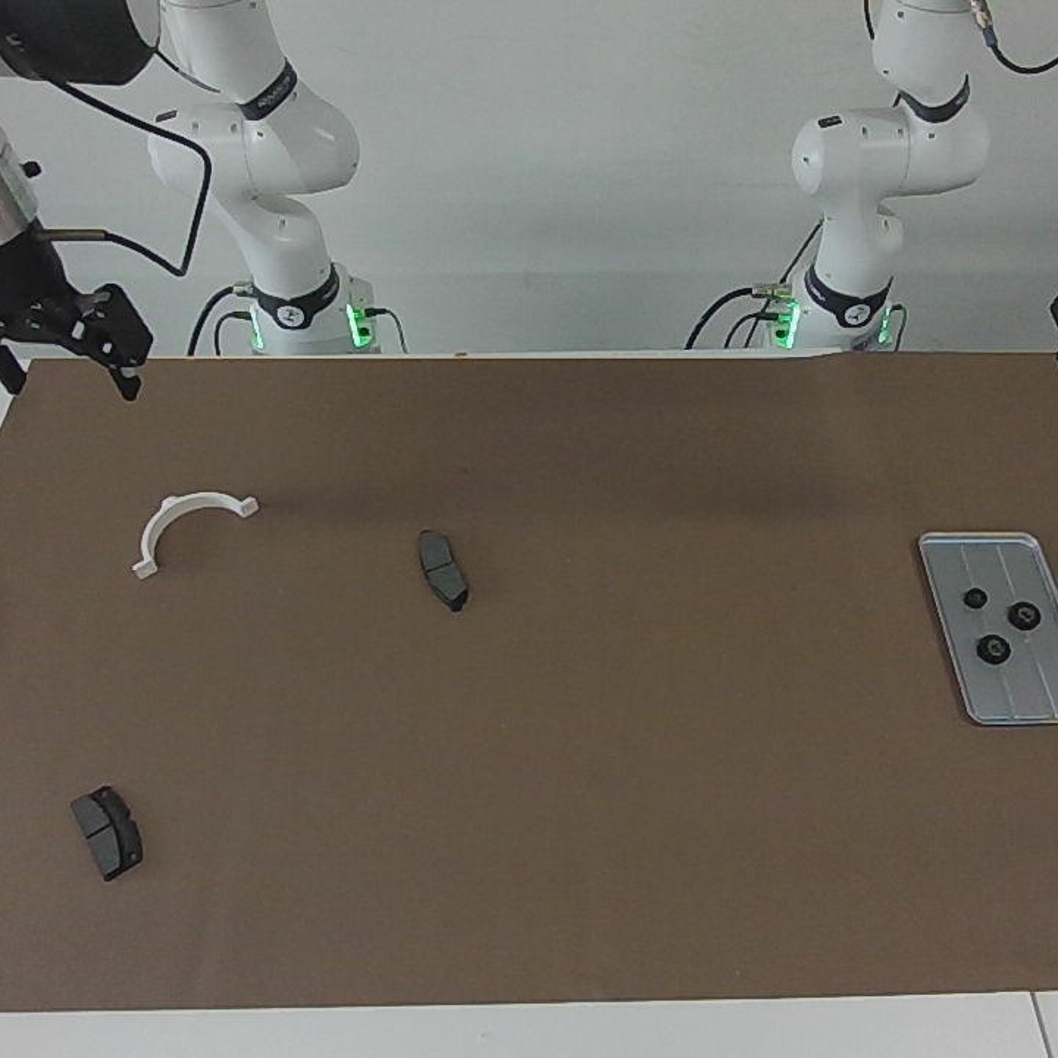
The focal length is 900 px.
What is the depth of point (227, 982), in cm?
78.4
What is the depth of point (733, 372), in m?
1.240
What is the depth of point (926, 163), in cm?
112.3
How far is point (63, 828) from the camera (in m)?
0.859
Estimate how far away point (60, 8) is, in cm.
51.2
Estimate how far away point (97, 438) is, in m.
1.141
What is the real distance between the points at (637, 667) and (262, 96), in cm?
77.6
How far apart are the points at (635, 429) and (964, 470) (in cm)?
41.7
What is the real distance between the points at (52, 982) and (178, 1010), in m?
0.115
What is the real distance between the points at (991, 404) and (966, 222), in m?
0.826
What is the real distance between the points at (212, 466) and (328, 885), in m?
0.548
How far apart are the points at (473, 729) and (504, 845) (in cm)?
12.2
